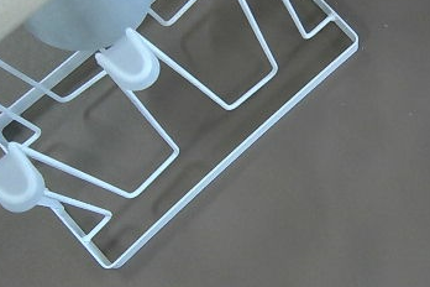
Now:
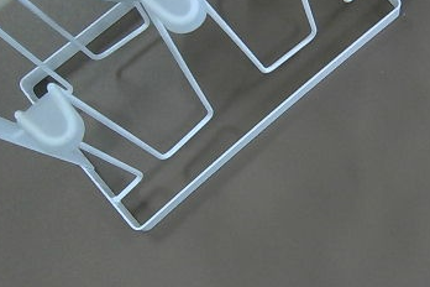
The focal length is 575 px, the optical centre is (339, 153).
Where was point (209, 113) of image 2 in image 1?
[175, 151]
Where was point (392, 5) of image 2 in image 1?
[350, 40]
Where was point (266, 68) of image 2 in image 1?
[229, 106]
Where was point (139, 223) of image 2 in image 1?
[109, 261]
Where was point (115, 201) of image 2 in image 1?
[85, 240]
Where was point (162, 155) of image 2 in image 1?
[130, 194]
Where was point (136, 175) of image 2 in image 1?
[105, 214]
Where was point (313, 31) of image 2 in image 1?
[274, 69]
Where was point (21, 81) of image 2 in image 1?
out of view
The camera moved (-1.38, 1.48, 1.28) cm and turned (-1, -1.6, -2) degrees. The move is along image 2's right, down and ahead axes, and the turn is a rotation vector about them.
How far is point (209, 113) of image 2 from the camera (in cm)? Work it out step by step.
Same point in image 1: (175, 151)
Lens distortion: small
Corrected for the turn = (175, 151) rotated by (1, 1.6, 2) degrees = (193, 136)
Shift in y = 136 - 113 = 23 px
Pixels from centre = 136 - 153 = -17 px
Depth = (focal length * move down - pixels from centre * move ahead) / shift = (575 * 1.48 - (-17) * 1.28) / 23 = (851 - (-21.76)) / 23 = 872.76 / 23 = 37.9 cm
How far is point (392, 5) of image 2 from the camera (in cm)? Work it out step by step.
Same point in image 1: (350, 40)
Lens distortion: small
Corrected for the turn = (350, 40) rotated by (1, 1.6, 2) degrees = (370, 30)
Shift in y = 30 - 5 = 25 px
Pixels from centre = 30 - 153 = -123 px
Depth = (focal length * move down - pixels from centre * move ahead) / shift = (575 * 1.48 - (-123) * 1.28) / 25 = (851 - (-157.44)) / 25 = 1008.44 / 25 = 40.3 cm
